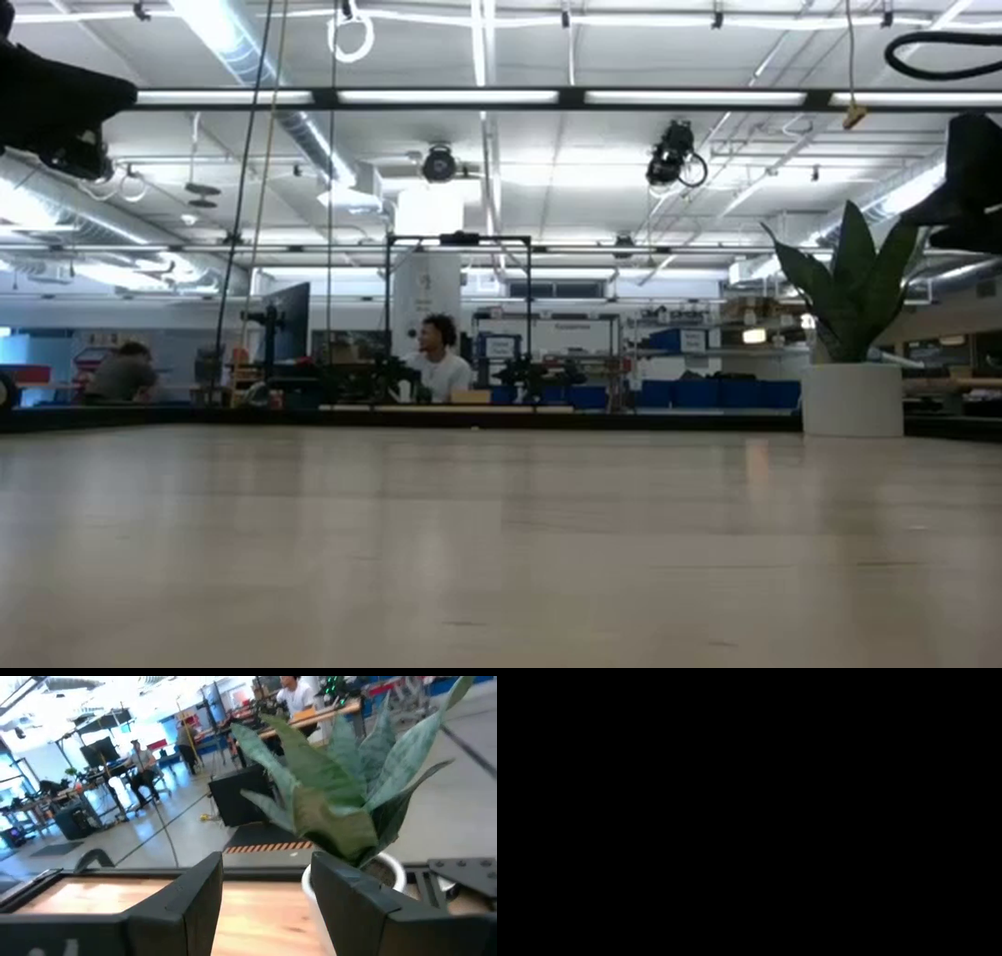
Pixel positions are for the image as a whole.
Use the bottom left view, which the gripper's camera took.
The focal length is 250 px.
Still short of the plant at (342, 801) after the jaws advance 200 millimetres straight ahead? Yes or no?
No
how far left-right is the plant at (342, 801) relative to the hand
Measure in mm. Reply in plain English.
The left/right displacement of the plant at (342, 801) relative to the tool tip is 64 millimetres to the right.
